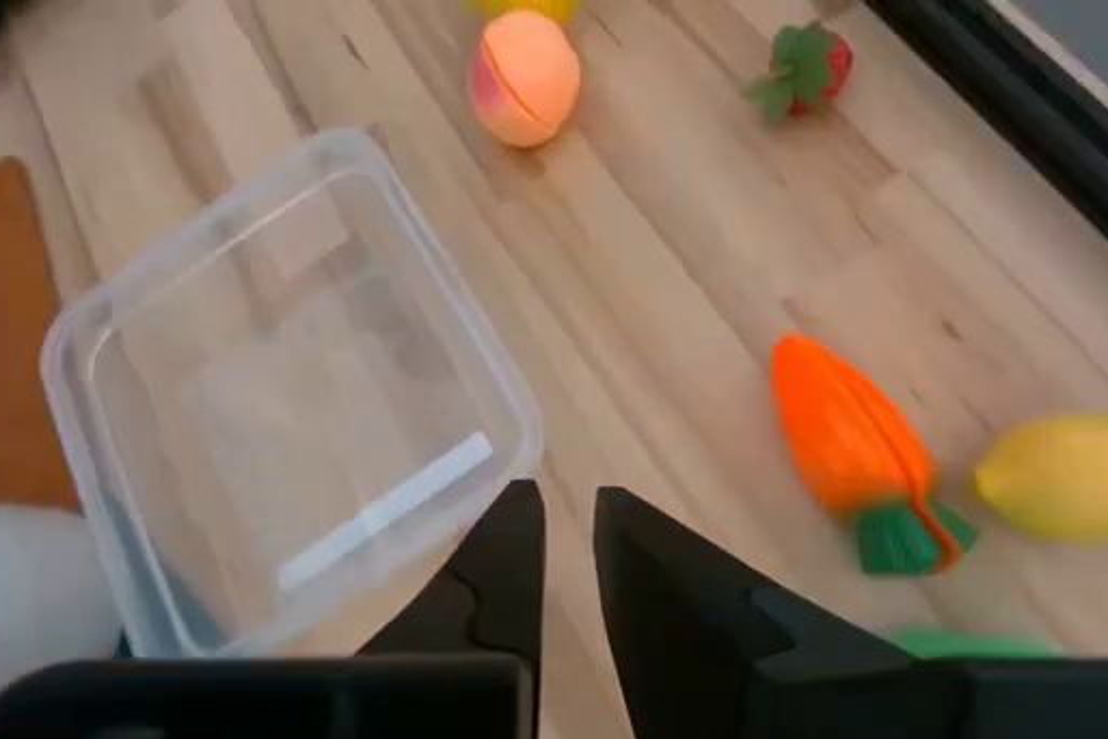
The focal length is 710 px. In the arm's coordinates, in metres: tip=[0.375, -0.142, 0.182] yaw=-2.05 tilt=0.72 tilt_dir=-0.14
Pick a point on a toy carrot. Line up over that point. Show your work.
Toy carrot: pixel (865, 461)
Spot straight below the gripper: (643, 582)
Offset right in the image ≈ 0.078 m
Offset up in the image ≈ 0.036 m
Image right, in the arm's axes = (cos(yaw), sin(yaw)) = (cos(-2.05), sin(-2.05)) = (-0.461, -0.887)
Image up, in the arm's axes = (-sin(yaw), cos(yaw)) = (0.887, -0.461)
Move = offset right · image right + offset up · image up = 0.078 · (-0.461, -0.887) + 0.036 · (0.887, -0.461) = (-0.004, -0.086) m
Goal = tip + move = (0.375, -0.142) + (-0.004, -0.086) = (0.371, -0.228) m
Distance to move = √((-0.004)² + (-0.086)²) = 0.086 m
Already lined up (within 0.02 m)? 0.086 ≥ 0.02, so no
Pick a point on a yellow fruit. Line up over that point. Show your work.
Yellow fruit: pixel (1081, 482)
Spot straight below the gripper: (643, 582)
Offset right in the image ≈ 0.138 m
Offset up in the image ≈ 0.027 m
Image right, in the arm's axes = (cos(yaw), sin(yaw)) = (cos(-2.05), sin(-2.05)) = (-0.461, -0.887)
Image up, in the arm's axes = (-sin(yaw), cos(yaw)) = (0.887, -0.461)
Move = offset right · image right + offset up · image up = 0.138 · (-0.461, -0.887) + 0.027 · (0.887, -0.461) = (-0.040, -0.135) m
Goal = tip + move = (0.375, -0.142) + (-0.040, -0.135) = (0.335, -0.277) m
Distance to move = √((-0.040)² + (-0.135)²) = 0.141 m
Already lined up (within 0.02 m)? 0.141 ≥ 0.02, so no
